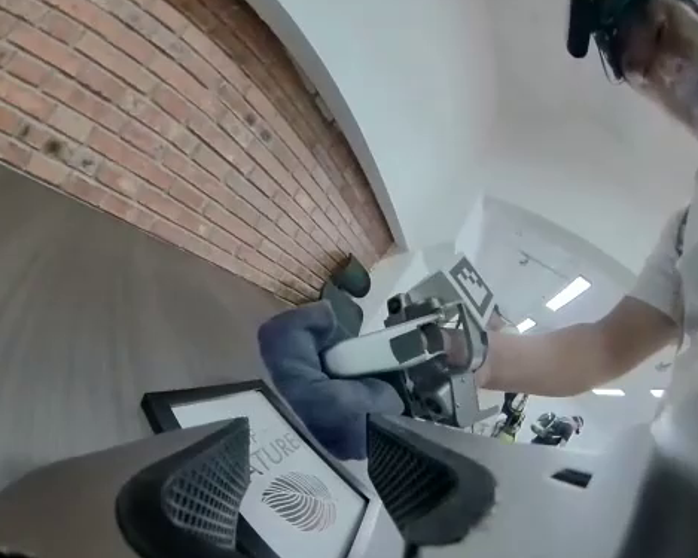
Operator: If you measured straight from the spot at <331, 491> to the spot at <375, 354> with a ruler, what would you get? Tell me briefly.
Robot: It comes to 148mm.
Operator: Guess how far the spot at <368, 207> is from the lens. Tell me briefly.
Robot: Roughly 1183mm from the viewpoint.
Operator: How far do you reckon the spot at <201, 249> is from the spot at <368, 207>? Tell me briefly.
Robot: My estimate is 840mm.
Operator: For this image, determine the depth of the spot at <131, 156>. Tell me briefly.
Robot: Somewhere near 369mm.
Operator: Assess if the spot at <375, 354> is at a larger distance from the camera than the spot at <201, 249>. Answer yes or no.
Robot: No
